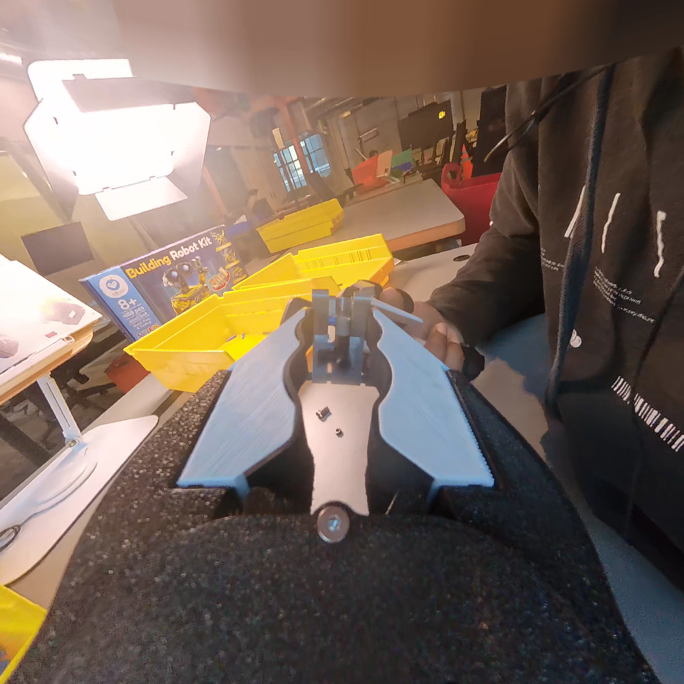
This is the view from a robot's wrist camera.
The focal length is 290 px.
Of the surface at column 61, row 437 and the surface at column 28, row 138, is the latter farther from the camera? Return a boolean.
False
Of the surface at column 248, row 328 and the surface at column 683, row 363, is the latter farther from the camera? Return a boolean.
False
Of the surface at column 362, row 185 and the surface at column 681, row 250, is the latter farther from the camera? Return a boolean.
False
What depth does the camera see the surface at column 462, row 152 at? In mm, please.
2893
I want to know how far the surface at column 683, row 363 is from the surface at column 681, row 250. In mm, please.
52
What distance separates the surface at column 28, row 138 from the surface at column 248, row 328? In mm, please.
420
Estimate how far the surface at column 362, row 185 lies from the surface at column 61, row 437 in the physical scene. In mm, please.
3367
